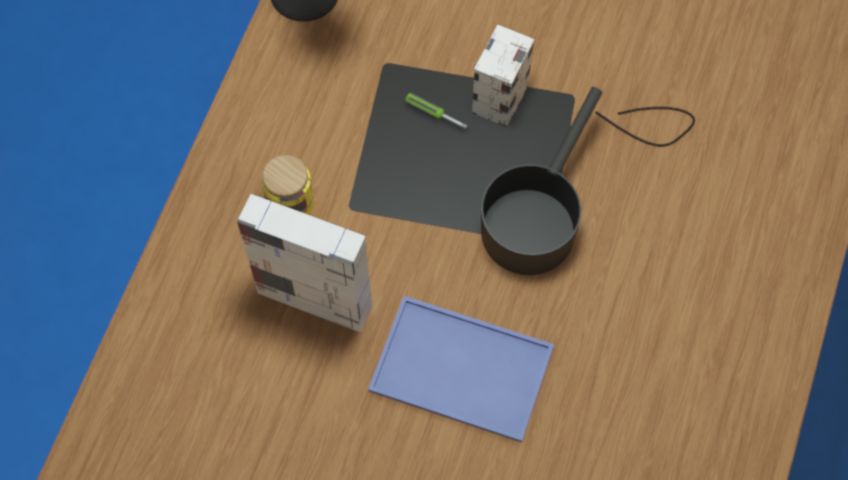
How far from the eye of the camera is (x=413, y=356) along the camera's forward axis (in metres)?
2.48

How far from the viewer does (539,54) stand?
2.72 meters

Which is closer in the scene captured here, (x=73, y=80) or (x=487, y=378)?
(x=487, y=378)

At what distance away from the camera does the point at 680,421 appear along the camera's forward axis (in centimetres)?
243.2

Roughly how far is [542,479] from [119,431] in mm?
703

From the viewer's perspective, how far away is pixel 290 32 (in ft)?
8.99

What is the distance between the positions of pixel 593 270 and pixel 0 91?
1.85m

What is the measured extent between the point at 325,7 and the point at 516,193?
1.692 ft

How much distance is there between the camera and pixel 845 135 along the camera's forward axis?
264.7cm

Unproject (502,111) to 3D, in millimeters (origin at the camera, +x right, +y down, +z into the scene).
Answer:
(140, -229, 2612)

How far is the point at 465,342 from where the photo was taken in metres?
2.49

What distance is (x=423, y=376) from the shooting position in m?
2.46

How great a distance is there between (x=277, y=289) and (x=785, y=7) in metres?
1.10

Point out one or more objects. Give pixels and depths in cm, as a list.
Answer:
- jar [288,183]: 248.1 cm

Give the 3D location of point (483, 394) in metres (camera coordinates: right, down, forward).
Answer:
(0.099, 0.258, 2.449)

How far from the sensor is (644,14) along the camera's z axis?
2.75m
